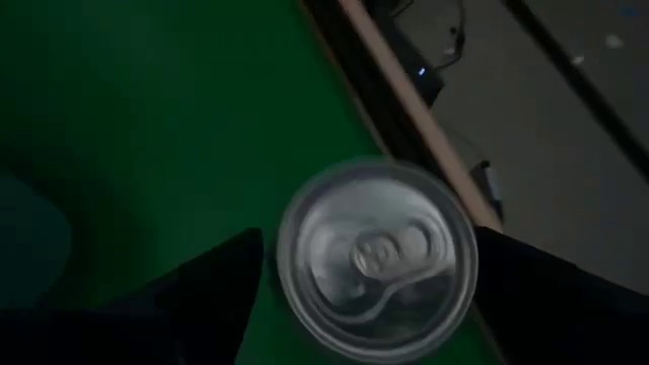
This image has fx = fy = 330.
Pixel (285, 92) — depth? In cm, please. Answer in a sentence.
Its depth is about 24.7 centimetres.

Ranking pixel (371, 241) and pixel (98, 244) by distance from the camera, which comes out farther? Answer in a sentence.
Pixel (98, 244) is further.

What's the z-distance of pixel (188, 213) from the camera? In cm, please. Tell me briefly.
Depth: 22.3 centimetres.

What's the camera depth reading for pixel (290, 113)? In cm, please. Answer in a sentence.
I'd say 24.3 centimetres.

